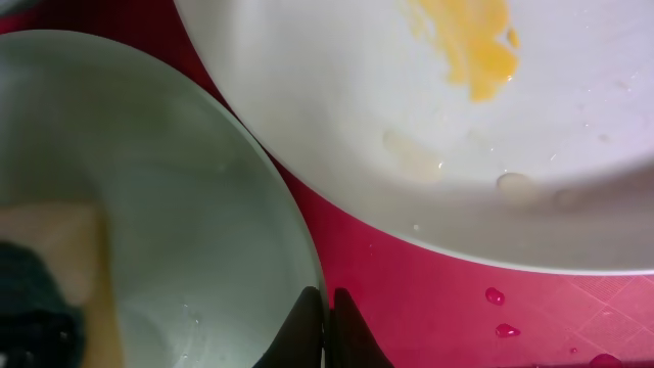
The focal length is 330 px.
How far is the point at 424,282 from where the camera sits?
4.32 inches

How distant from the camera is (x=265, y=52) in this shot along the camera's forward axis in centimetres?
9.1

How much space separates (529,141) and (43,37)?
0.160m

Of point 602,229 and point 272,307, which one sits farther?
point 272,307

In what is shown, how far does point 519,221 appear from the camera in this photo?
84mm

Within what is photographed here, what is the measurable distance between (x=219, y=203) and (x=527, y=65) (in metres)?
0.101

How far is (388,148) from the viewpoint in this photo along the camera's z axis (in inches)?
3.72

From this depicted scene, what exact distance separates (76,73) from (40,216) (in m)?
0.061

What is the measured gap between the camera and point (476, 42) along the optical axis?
0.088 meters

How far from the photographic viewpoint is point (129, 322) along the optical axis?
13.1 centimetres

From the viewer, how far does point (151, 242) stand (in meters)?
0.123

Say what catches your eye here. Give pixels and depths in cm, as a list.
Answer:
- white plate (410, 122): 9.4 cm
- red tray floor (429, 296): 11.0 cm

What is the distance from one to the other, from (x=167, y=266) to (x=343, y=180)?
0.256ft

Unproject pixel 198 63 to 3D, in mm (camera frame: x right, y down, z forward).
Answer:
(-41, -38, 107)

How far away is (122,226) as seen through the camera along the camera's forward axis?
0.411 feet

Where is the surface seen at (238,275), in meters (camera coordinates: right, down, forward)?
(-0.030, 0.033, 0.117)

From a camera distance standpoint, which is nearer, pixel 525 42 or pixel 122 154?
pixel 525 42
